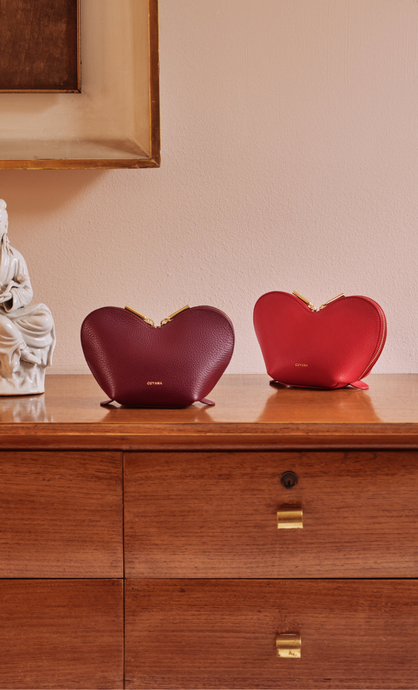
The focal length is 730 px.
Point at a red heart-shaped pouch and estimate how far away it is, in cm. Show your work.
Location: (156, 355)
Opposite edges: (85, 355), (231, 355)
Size in the image = 231 − 85 = 146 px
Real size ≈ 17.0 cm
Distance = focal length × real size ÷ size in the image = 730 × 17.0 ÷ 146 = 85.0 cm
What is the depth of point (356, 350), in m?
0.950
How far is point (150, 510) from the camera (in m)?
0.776
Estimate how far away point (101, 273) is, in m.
1.147
